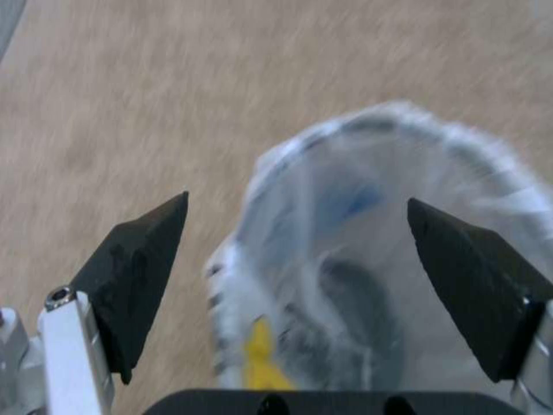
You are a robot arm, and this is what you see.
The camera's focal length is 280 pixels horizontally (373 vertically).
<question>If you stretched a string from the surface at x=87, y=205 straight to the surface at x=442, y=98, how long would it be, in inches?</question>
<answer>They're about 27.9 inches apart.</answer>
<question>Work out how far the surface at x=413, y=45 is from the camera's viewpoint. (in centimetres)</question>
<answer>That's 57.9 centimetres.</answer>
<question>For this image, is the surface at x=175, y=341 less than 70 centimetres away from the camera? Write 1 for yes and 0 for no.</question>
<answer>1</answer>
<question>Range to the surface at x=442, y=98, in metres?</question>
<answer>Its depth is about 0.537 metres.</answer>
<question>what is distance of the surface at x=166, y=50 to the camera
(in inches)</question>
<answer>It's roughly 25.3 inches from the lens.</answer>
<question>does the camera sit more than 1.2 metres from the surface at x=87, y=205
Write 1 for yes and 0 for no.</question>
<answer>0</answer>
